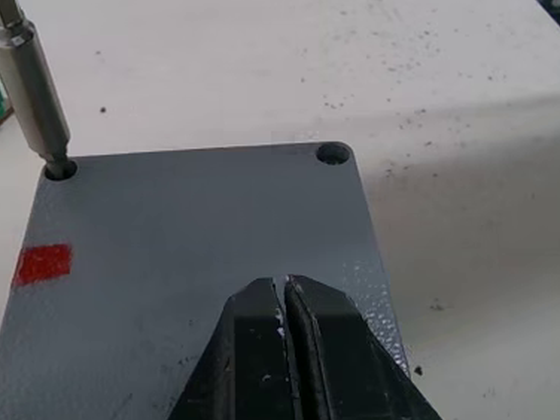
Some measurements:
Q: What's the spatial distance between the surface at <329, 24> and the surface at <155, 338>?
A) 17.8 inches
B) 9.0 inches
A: B
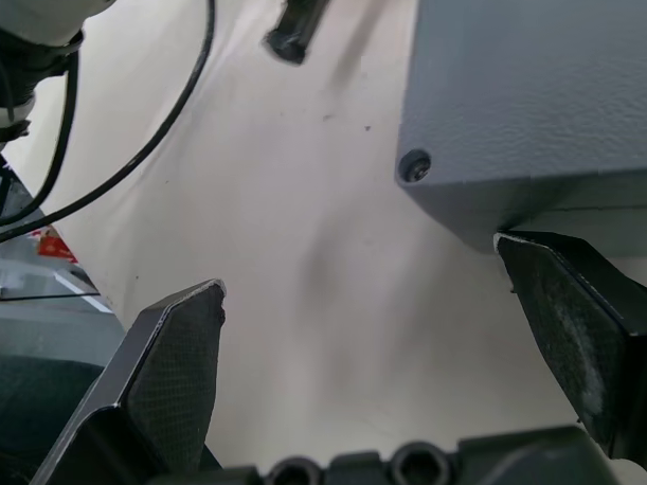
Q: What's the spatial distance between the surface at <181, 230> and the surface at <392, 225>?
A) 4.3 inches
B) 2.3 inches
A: A
